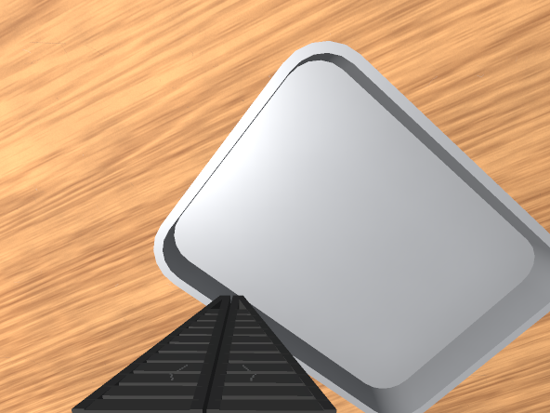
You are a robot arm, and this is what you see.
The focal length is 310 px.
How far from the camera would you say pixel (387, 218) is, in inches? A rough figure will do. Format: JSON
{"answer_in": 9}
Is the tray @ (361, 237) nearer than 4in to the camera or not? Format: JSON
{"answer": false}
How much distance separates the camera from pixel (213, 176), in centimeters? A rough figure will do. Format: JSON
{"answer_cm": 22}
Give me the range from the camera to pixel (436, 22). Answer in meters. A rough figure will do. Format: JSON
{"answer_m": 0.19}
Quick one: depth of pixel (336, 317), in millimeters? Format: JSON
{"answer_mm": 252}
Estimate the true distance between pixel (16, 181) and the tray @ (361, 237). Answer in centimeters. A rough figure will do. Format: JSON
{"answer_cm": 25}
